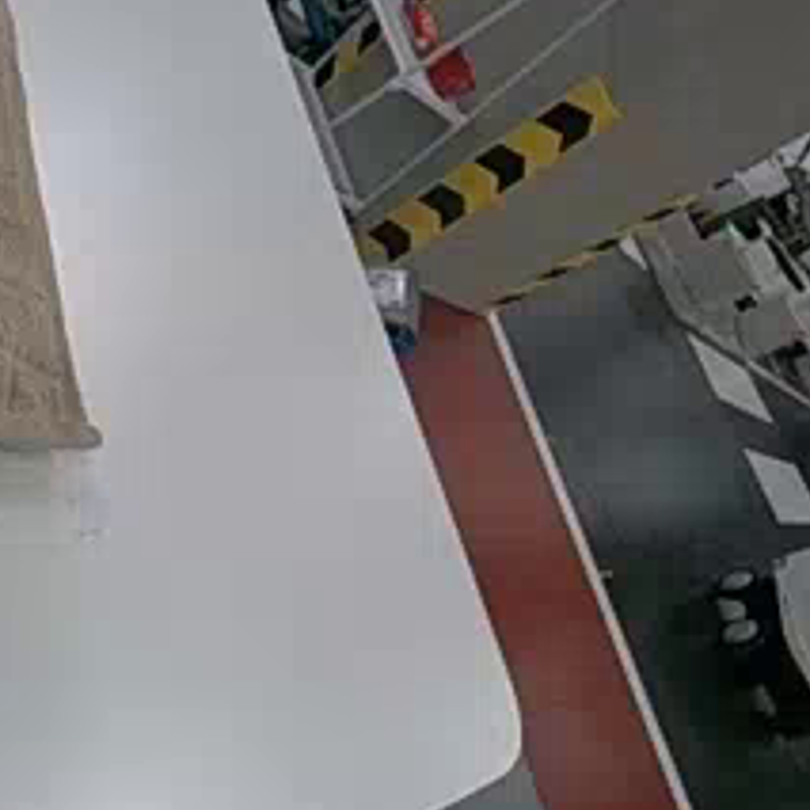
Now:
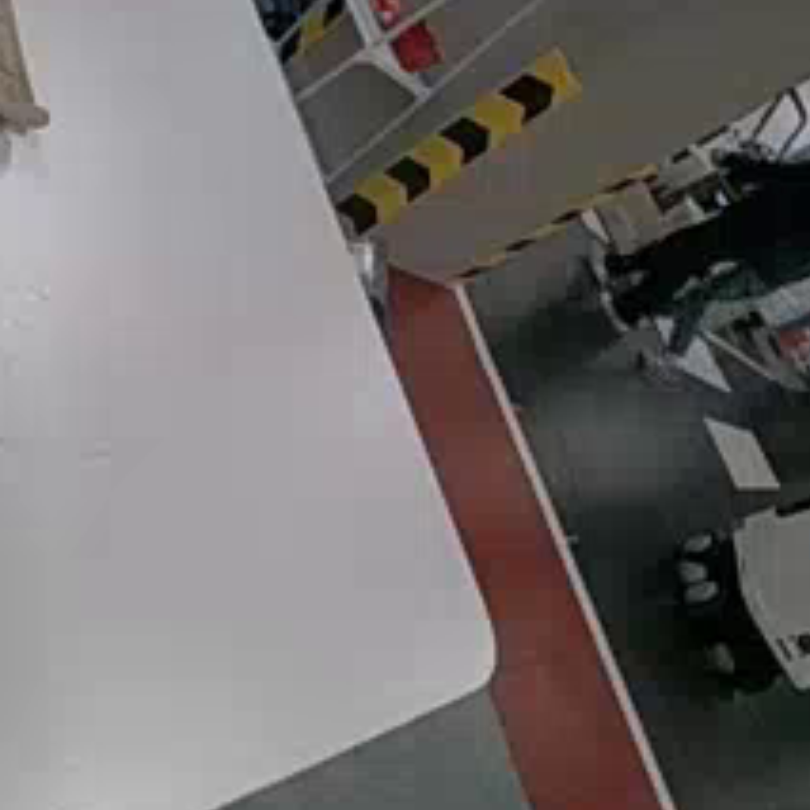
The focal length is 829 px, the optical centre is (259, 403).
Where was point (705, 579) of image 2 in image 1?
[744, 618]
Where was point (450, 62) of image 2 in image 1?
[486, 90]
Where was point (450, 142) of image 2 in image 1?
[485, 169]
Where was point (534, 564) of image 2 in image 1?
[566, 601]
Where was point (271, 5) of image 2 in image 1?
[307, 31]
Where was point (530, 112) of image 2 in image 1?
[568, 140]
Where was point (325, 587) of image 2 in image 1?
[336, 676]
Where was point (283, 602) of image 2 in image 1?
[289, 696]
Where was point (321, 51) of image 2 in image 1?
[355, 78]
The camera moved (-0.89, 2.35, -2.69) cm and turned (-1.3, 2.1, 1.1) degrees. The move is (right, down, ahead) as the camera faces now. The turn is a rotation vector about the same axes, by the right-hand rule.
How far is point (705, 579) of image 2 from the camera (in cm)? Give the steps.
In image 1: (744, 618)
Lens distortion: small
With the camera's turn undone = (744, 618) rotated by (1.3, -2.1, -1.1) degrees = (705, 585)
Parallax in y = 585 − 579 = 6 px, too small to triangulate
Estimated depth ≈ 362.8 cm
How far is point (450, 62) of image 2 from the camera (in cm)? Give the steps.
In image 1: (486, 90)
Lens distortion: small
With the camera's turn undone = (486, 90) rotated by (1.3, -2.1, -1.1) degrees = (449, 67)
Parallax in y = 67 − 62 = 5 px, too small to triangulate
Estimated depth ≈ 226.8 cm
